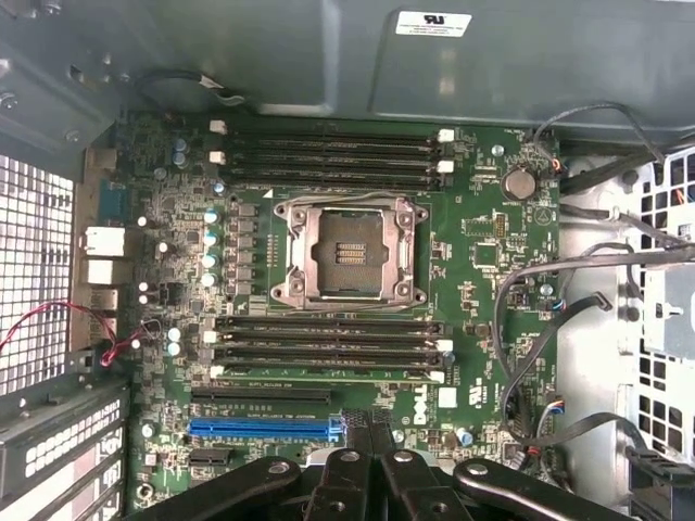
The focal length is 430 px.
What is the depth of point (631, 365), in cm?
30.4
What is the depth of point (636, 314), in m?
0.302
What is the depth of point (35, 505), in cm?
19.7
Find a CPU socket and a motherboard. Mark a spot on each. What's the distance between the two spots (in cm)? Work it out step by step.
CPU socket: at (351, 244), depth ≈ 28.7 cm
Motherboard: at (324, 259), depth ≈ 28.6 cm
Offset across the image ≈ 2.1 cm
Depth offset = 28.7 - 28.6 = 0.1 cm
Straight-line distance = √(offset across the image² + depth offset²) = √(2.1² + 0.1²) = 2.1 cm
